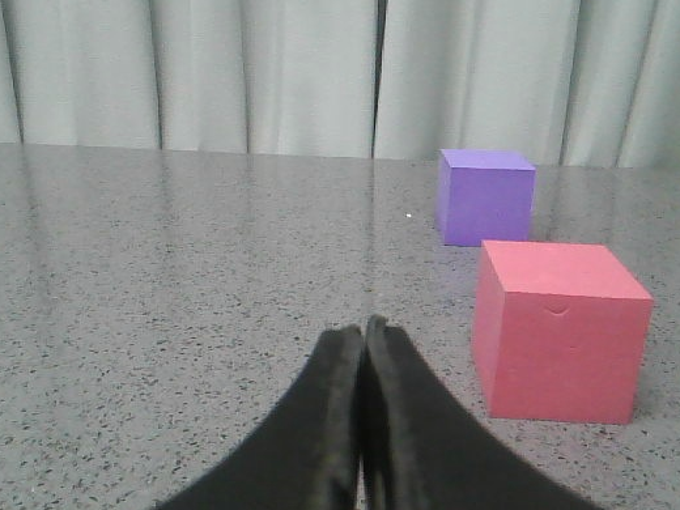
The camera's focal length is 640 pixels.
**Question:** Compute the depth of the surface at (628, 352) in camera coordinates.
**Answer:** The camera is 263 mm from the surface at (628, 352).

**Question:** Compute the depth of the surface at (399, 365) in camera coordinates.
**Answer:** The camera is 103 mm from the surface at (399, 365).

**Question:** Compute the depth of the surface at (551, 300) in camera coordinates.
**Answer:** The camera is 257 mm from the surface at (551, 300).

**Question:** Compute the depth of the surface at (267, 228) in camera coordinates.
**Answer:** The camera is 497 mm from the surface at (267, 228).

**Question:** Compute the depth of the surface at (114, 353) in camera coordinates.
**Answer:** The camera is 323 mm from the surface at (114, 353).

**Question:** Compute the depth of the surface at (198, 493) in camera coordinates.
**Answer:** The camera is 68 mm from the surface at (198, 493).

